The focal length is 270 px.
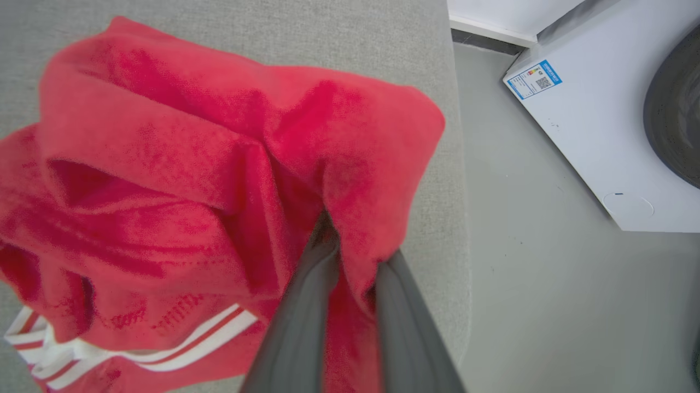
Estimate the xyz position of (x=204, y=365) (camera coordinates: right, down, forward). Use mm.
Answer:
(-68, 81, 123)

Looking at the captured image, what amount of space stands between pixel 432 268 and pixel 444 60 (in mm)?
173

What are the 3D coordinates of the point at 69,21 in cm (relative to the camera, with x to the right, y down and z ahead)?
(-15.4, -9.5, 13.7)

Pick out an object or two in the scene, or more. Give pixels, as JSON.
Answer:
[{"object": "garment", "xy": [191, 163]}]

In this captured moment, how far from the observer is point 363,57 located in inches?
7.76

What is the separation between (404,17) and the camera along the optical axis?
0.216 metres

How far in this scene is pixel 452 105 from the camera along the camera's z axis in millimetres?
222

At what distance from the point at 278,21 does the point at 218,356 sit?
0.200 metres

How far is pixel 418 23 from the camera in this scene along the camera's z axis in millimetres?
221

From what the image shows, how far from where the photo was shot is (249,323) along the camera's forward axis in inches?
4.67

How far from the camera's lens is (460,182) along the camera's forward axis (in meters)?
0.218

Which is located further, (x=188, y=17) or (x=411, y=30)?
(x=411, y=30)

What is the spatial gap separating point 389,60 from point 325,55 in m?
0.051

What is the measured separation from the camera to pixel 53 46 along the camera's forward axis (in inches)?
5.23

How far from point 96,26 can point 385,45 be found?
0.597 ft

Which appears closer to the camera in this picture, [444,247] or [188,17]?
[188,17]

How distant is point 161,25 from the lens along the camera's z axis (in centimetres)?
15.3
